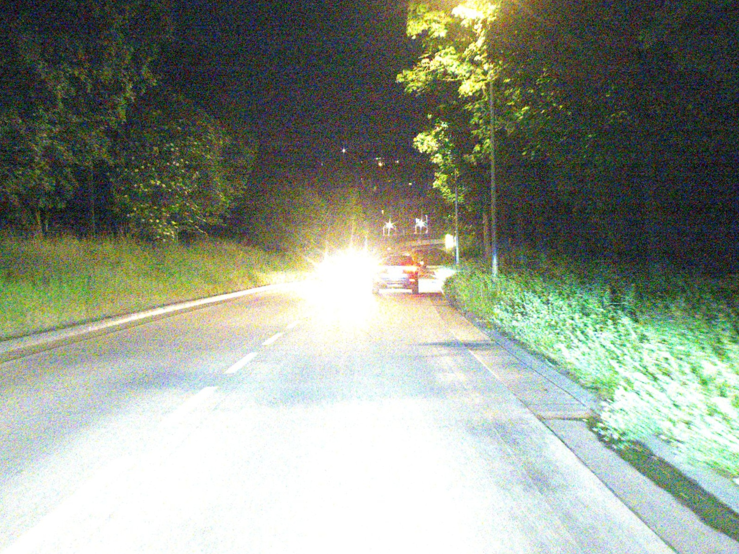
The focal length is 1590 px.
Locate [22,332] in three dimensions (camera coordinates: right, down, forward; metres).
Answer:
(-5.43, 0.86, 24.94)

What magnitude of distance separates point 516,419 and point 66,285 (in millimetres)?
17214

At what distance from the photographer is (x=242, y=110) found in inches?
2483

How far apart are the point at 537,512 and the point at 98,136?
97.7ft

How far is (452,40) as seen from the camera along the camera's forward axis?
44.0 metres

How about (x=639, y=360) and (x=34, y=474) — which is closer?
(x=34, y=474)

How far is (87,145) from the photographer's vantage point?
38396 millimetres

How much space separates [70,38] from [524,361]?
2147 centimetres

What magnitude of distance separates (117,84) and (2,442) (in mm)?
24070

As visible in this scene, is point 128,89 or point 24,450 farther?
point 128,89

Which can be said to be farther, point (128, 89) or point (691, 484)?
point (128, 89)

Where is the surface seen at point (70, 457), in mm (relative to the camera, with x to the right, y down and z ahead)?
(-2195, 1320, 11705)

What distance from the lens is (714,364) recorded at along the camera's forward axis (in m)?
12.2

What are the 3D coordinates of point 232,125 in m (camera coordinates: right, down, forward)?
(-4.91, -5.38, 57.15)

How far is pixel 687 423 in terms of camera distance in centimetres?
1100

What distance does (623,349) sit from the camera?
14982 millimetres

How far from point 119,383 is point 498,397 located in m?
4.52

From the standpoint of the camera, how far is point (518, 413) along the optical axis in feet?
48.8

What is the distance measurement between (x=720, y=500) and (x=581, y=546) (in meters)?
1.68

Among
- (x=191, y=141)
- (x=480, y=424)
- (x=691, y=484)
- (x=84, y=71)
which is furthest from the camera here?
(x=191, y=141)

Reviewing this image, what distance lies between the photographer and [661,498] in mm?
9806

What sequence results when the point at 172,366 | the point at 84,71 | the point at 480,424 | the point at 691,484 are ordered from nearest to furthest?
the point at 691,484 < the point at 480,424 < the point at 172,366 < the point at 84,71

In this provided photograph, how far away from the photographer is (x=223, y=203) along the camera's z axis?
58.0 meters
